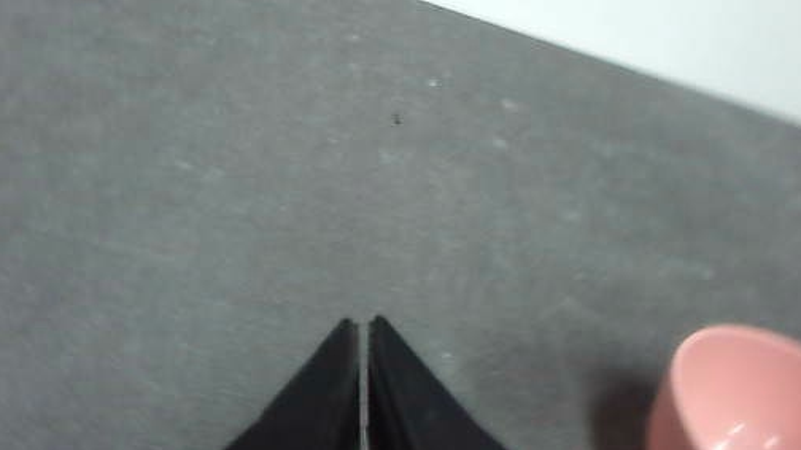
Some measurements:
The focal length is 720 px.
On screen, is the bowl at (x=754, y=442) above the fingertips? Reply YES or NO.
NO.
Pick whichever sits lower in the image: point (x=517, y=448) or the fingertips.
In the image, point (x=517, y=448) appears lower than the fingertips.
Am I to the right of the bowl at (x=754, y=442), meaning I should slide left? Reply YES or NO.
NO
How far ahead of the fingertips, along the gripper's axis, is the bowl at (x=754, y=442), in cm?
About 13.3 centimeters along the axis.
